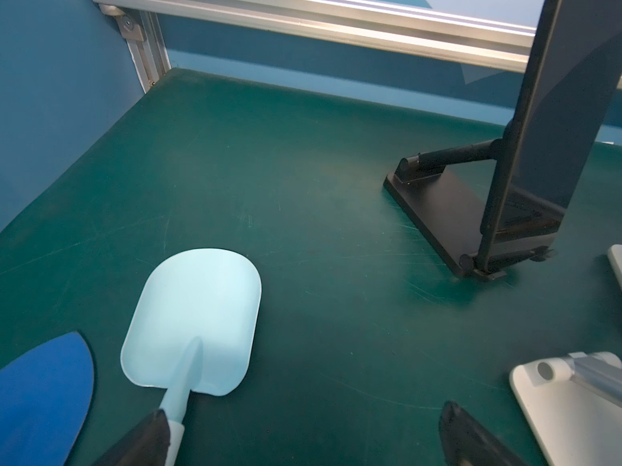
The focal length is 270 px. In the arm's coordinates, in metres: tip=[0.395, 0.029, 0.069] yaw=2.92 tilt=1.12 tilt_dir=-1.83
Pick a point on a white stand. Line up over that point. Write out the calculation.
White stand: at (595, 440)
Going straight down, the gripper lands at: (290, 441)
Error right in the picture ≈ 0.161 m
Error up in the picture ≈ -0.001 m
Picture right, in the arm's axes = (cos(yaw), sin(yaw)) = (cos(2.92), sin(2.92)) = (-0.976, 0.220)
Picture up, in the arm's axes = (-sin(yaw), cos(yaw)) = (-0.220, -0.976)
Move = error right × picture right + error up × picture up = 0.161 × (-0.976, 0.220) + (-0.001) × (-0.220, -0.976) = (-0.157, 0.036) m
New position = tip + move = (0.395, 0.029) + (-0.157, 0.036) = (0.238, 0.065) m
Length of the move = √((-0.157)² + 0.036²) = 0.161 m
Lined up already (within 0.02 m)? 0.161 ≥ 0.02, so no
